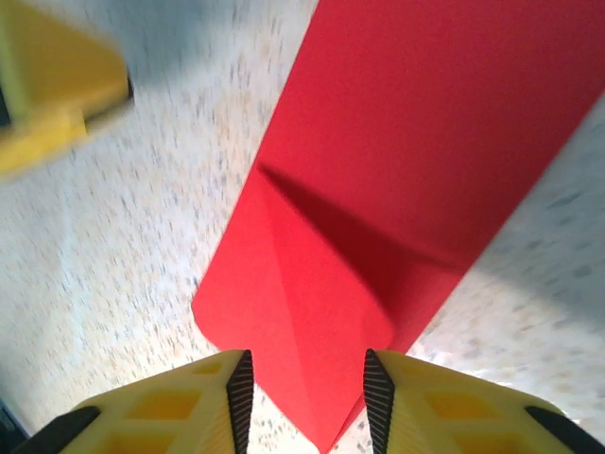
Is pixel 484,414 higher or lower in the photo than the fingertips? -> In the photo, pixel 484,414 appears lower than the fingertips.
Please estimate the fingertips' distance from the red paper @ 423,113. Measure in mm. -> The separation between the fingertips and the red paper @ 423,113 measures 86mm.
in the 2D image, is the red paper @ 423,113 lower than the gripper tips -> No.
